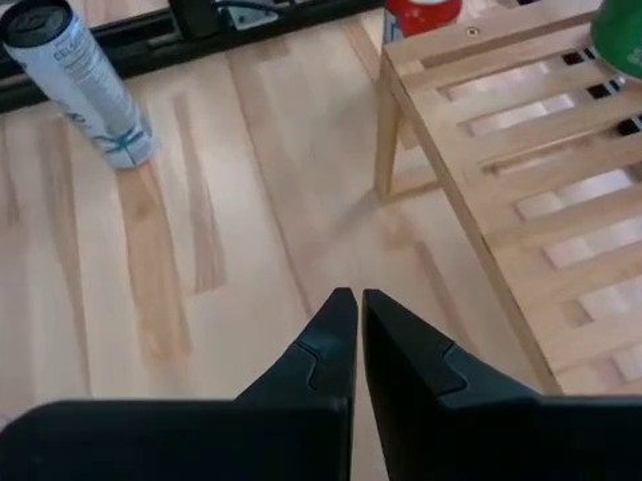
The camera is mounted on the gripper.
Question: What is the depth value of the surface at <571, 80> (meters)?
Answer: Estimated at 0.242 m.

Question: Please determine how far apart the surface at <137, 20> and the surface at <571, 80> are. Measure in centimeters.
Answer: About 47.4 cm, straight-line.

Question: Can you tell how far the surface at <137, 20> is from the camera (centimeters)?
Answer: It's 50.5 cm away.

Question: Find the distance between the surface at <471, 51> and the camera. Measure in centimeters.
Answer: It's 26.0 cm away.

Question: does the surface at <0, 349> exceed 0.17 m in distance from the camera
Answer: Yes.

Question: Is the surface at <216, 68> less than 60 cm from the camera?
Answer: Yes.

